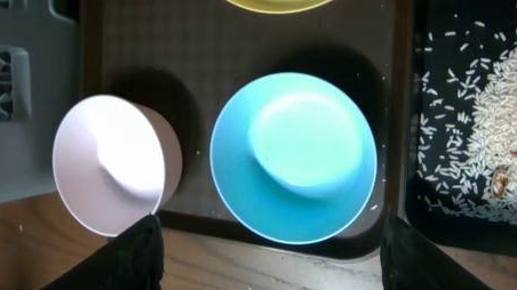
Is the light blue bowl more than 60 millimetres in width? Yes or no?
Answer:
Yes.
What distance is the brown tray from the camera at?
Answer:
Approximately 336 millimetres.
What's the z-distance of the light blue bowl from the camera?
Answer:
Approximately 299 millimetres.
